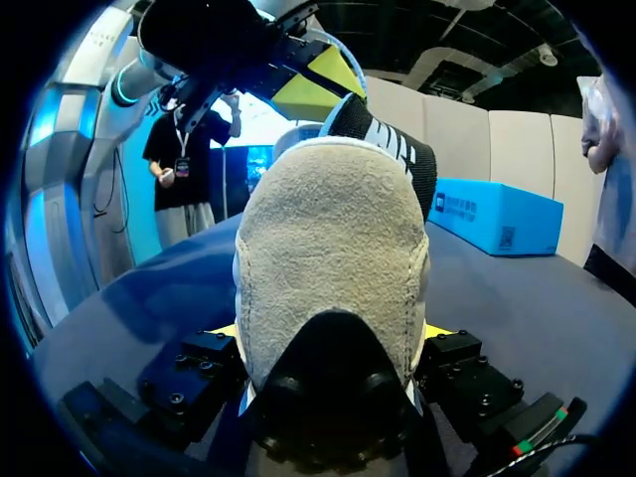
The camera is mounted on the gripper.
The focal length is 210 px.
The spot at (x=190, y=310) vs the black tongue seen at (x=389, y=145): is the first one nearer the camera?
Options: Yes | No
No
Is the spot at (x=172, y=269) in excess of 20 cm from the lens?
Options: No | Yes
Yes
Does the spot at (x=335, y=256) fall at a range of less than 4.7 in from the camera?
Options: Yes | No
Yes
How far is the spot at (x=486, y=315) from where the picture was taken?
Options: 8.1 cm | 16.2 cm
16.2 cm
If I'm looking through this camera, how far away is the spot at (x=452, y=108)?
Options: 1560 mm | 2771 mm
1560 mm
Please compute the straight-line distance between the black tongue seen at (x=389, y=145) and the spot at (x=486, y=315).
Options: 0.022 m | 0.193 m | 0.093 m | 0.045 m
0.193 m
